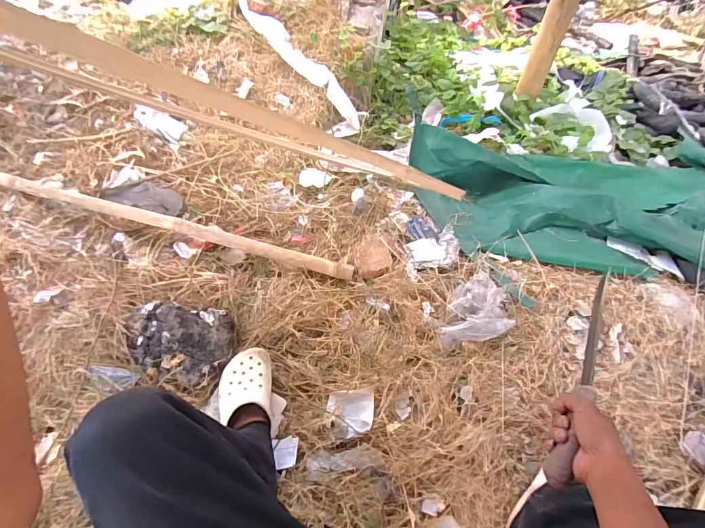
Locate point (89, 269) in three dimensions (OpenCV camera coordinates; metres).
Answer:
(-0.671, 0.013, 1.053)

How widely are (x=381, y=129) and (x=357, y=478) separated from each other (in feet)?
3.691

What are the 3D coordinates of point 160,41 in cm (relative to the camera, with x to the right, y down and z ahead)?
(-80.9, -94.8, 170.7)

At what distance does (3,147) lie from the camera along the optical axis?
1.293m

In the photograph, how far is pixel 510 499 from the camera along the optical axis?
0.768m

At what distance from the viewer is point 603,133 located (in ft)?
4.752

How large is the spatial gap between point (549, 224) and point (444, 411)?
0.637m

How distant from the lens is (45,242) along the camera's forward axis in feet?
3.563

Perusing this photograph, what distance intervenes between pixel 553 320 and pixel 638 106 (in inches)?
48.20

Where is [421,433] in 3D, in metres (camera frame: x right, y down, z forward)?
(0.143, 0.348, 0.812)

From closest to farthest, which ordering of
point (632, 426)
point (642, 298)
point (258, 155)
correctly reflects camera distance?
1. point (632, 426)
2. point (642, 298)
3. point (258, 155)

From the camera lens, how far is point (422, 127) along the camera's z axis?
1227 mm

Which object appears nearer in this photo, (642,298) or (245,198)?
(642,298)

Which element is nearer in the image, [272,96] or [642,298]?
[642,298]

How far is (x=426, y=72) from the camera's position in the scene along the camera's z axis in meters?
1.577

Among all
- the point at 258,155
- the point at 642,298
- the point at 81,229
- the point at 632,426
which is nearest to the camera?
the point at 632,426

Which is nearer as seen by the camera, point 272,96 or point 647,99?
point 272,96

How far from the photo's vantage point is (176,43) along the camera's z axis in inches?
66.38

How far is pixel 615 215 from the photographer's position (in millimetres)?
1119

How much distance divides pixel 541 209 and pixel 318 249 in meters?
0.656

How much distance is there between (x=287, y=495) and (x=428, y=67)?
1556 mm

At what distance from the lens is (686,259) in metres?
1.037

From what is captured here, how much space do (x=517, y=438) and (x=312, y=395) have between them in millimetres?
436
